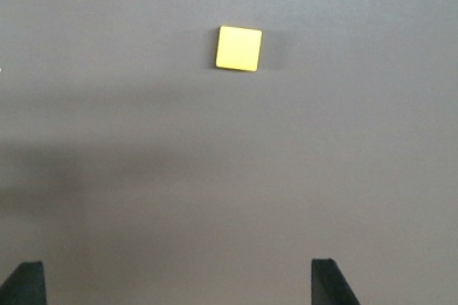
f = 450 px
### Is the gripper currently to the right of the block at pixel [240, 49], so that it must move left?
No.

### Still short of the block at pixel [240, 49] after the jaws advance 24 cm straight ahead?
Yes.

